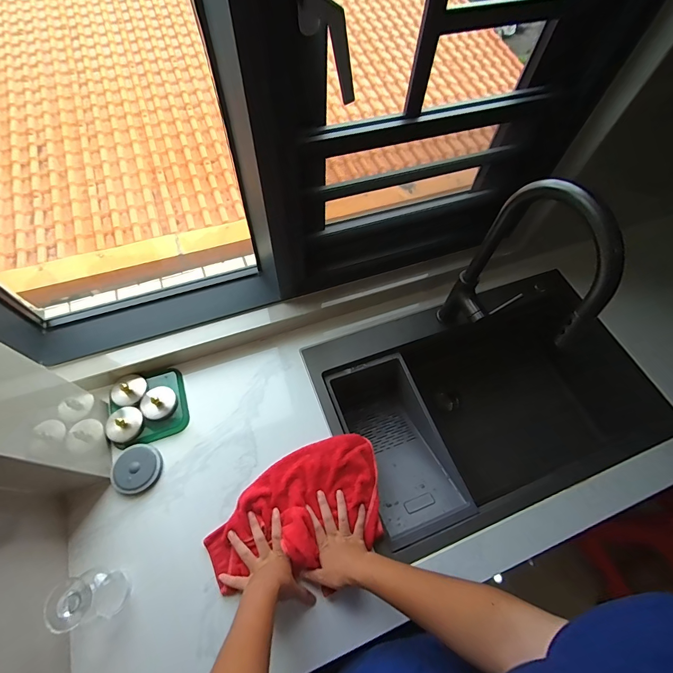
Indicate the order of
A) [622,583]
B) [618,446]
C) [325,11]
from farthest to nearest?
[622,583]
[618,446]
[325,11]

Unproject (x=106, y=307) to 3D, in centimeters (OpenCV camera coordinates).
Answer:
(-51.8, -6.6, 78.4)

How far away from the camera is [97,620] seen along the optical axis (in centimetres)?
56.4

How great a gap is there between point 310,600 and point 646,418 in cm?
86.4

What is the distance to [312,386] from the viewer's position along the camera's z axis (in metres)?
0.78

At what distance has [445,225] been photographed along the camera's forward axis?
82.7 cm

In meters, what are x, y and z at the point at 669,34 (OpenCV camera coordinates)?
(0.492, -0.448, 0.515)

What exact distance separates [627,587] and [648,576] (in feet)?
0.27

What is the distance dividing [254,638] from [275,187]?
589 mm

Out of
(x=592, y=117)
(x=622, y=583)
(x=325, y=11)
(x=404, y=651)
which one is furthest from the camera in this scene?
(x=622, y=583)

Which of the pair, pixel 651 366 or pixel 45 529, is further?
pixel 651 366

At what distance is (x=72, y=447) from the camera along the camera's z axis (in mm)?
660

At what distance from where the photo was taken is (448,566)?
24.86 inches

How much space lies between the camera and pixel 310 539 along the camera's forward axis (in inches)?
23.34

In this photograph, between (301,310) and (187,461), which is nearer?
(187,461)

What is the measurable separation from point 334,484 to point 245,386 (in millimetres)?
286

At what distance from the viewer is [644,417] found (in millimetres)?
841

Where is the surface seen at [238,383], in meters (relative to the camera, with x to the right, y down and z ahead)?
(-0.220, 0.105, 0.780)

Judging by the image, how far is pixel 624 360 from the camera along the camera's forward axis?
2.797 feet

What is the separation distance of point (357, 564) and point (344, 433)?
25.1 centimetres

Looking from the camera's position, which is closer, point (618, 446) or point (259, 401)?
point (259, 401)

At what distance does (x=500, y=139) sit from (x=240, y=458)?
84.0 cm

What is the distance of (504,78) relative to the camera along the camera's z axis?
0.62 meters
